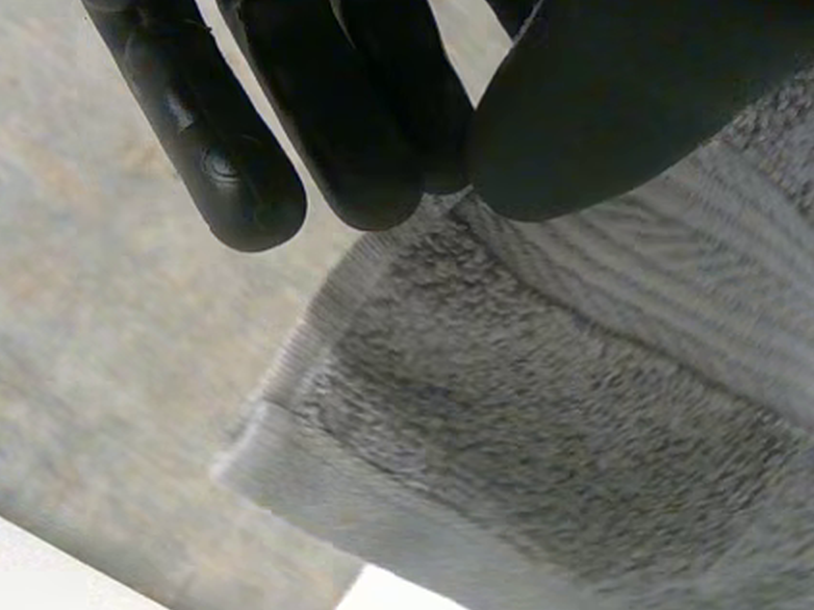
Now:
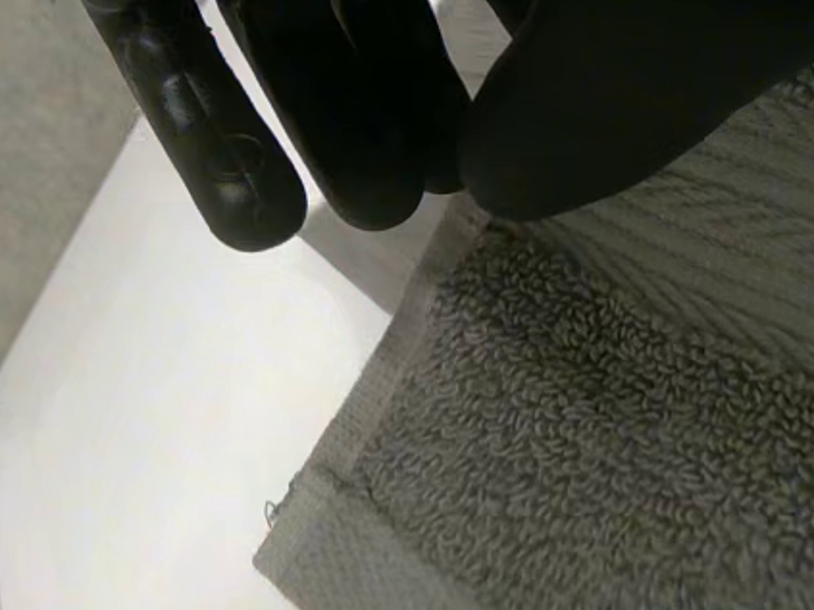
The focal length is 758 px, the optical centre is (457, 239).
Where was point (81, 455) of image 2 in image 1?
out of view
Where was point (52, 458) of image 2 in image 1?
out of view
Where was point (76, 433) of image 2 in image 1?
out of view
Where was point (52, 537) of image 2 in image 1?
out of view
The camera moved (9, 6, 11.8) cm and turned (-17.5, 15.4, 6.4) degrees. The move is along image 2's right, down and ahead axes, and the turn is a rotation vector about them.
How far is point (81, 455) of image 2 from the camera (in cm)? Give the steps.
In image 1: out of view, so can't triangulate
Estimated depth ≈ 46.6 cm
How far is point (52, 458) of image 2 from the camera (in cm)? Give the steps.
In image 1: out of view, so can't triangulate
Estimated depth ≈ 49.5 cm
